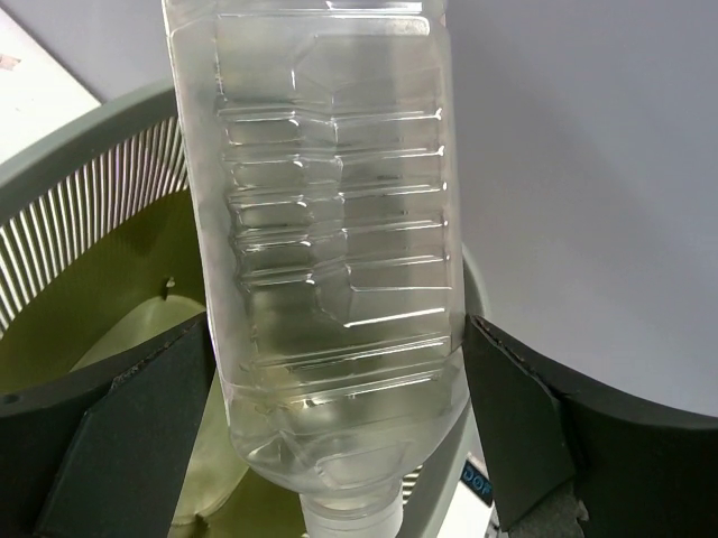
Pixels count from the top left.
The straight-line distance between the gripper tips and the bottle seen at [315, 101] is 7cm.
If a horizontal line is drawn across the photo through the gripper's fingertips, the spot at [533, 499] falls below it.
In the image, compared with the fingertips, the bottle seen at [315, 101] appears higher.
